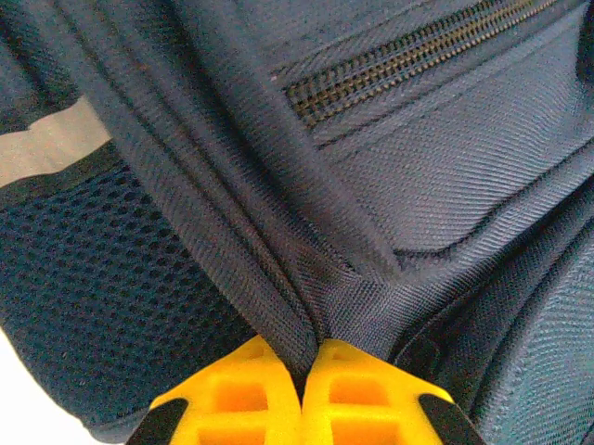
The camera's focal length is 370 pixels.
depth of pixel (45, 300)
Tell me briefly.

Maybe 87 mm.

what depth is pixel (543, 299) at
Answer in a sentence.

It's 95 mm away.

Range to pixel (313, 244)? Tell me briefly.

Somewhere near 80 mm.

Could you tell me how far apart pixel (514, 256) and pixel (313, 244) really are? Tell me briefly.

About 60 mm apart.

